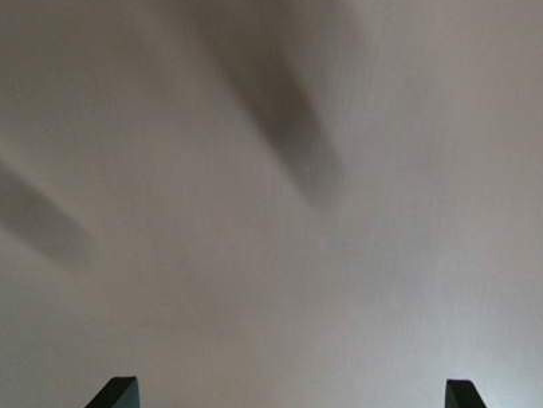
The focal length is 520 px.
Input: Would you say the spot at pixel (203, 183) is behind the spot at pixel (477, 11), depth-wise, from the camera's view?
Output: yes
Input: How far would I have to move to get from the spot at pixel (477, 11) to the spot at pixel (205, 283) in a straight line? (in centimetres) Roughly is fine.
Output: 13 centimetres
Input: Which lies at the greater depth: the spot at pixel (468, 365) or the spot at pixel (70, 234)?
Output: the spot at pixel (468, 365)
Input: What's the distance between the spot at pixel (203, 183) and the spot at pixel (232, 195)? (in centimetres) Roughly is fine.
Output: 1 centimetre
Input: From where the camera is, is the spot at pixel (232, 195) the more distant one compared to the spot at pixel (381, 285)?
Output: no
